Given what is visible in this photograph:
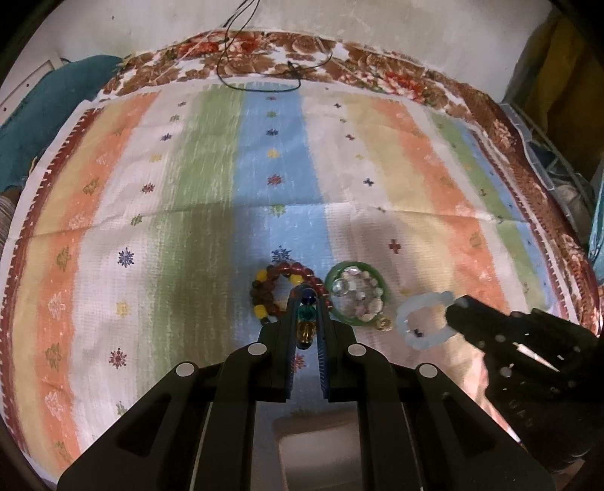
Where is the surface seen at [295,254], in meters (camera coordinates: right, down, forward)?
(-0.012, 0.006, 0.263)

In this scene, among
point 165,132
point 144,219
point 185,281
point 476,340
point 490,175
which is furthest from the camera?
point 490,175

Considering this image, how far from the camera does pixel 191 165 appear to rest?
0.978 feet

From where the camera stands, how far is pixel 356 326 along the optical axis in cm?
23.5

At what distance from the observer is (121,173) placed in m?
0.270

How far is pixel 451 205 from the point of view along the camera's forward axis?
1.170 feet

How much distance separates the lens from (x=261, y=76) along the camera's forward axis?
470 mm

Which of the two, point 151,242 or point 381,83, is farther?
point 381,83

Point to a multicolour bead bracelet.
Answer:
(305, 321)

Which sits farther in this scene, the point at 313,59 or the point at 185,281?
the point at 313,59

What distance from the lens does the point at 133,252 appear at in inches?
8.71

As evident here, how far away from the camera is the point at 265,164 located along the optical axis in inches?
12.63

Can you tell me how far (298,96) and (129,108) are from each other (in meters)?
0.408

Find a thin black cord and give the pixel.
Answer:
[264, 91]

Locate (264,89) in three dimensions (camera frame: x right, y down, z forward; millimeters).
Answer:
(-95, -366, 434)

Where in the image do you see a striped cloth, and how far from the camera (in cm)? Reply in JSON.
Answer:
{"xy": [339, 170], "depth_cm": 33.9}

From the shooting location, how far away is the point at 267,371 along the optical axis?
0.069 m

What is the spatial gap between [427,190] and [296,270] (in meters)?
0.282

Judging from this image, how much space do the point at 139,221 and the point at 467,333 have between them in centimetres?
35.4

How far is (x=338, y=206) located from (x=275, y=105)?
0.274 meters
